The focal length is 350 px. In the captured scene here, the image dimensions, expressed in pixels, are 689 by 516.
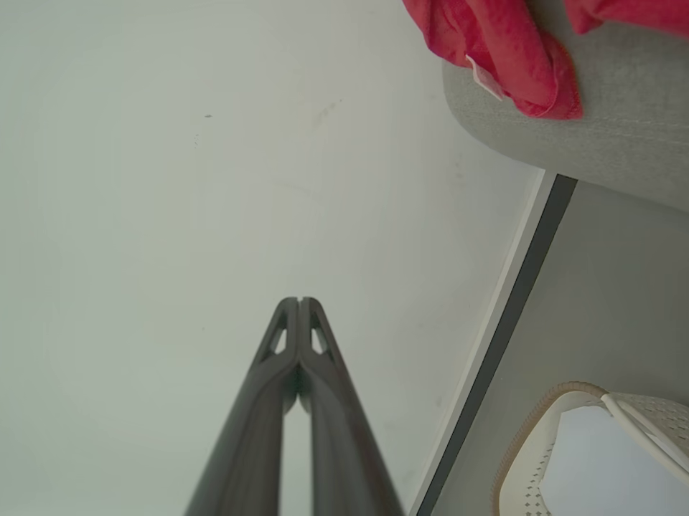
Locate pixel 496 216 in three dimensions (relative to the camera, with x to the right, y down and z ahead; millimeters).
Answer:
(250, -69, 620)

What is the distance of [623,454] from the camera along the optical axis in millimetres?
386

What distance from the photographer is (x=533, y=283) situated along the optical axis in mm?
678

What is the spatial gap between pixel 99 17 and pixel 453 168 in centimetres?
53.5

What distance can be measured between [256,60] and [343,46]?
0.389ft

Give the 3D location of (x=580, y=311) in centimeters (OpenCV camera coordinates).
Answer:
(38.6, 8.9, 60.5)

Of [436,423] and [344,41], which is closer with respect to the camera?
[344,41]

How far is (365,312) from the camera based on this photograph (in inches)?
25.57

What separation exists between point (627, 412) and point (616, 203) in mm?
337

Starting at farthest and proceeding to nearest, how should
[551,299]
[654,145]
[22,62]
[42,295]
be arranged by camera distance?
1. [551,299]
2. [42,295]
3. [22,62]
4. [654,145]

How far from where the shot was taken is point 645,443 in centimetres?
32.9

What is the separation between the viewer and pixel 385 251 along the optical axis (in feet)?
2.010

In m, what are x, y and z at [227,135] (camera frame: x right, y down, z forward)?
(-0.172, -0.180, 0.508)

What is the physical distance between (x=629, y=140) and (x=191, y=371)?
69.2 centimetres

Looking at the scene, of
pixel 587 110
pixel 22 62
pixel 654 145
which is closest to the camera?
pixel 654 145

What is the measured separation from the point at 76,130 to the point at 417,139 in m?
0.499

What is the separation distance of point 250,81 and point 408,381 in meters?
0.613

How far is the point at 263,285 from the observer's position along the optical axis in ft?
1.969

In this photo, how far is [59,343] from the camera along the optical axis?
0.579 metres

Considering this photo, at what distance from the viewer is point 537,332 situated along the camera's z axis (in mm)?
689

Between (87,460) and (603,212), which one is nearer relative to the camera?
(603,212)

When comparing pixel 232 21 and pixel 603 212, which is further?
pixel 603 212

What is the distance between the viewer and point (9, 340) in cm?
55.9
